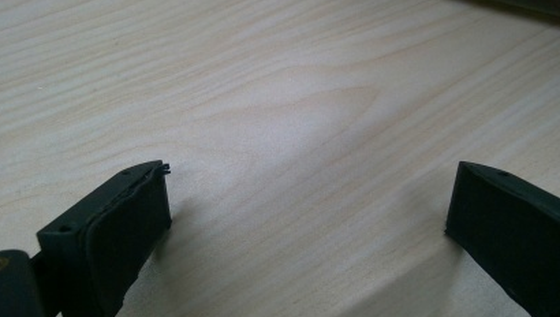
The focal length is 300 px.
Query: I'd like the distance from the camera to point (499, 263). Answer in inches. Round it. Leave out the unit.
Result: 3
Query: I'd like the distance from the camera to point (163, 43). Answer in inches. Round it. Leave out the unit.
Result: 5
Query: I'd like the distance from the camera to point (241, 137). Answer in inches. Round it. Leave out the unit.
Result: 5
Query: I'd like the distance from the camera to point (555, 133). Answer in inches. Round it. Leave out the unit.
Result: 5
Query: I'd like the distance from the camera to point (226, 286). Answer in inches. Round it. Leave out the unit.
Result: 4
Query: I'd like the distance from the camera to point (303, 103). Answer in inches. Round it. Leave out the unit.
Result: 5
